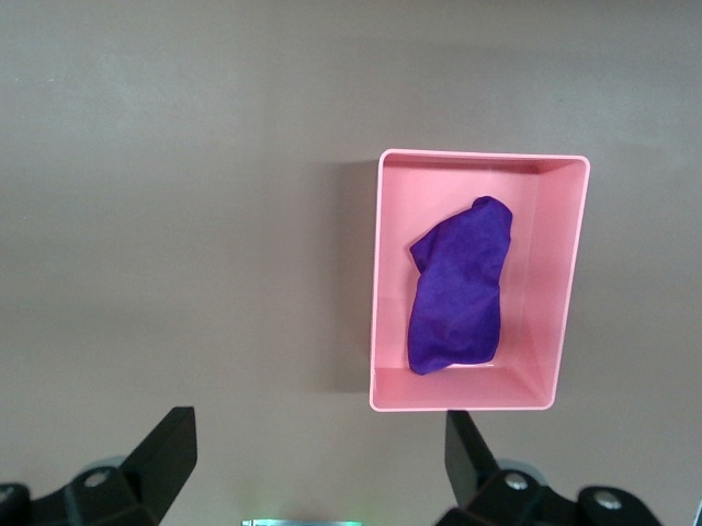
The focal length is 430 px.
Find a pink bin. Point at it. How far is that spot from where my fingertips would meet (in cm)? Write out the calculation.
Where the fingertips would meet: pixel (325, 419), depth ≈ 16.4 cm
Pink bin: pixel (425, 186), depth ≈ 56.9 cm
Ahead = object depth - fingertip depth = 56.9 - 16.4 = 40.5 cm
Right of the fingertips ≈ 10.6 cm
Down from the fingertips ≈ -16.4 cm
Distance = sqrt(ahead^2 + right^2 + down^2) = sqrt(40.5^2 + 10.6^2 + (-16.4)^2) = 45.0 cm
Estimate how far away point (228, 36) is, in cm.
51.5
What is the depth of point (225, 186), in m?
0.556
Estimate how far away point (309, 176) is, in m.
0.560
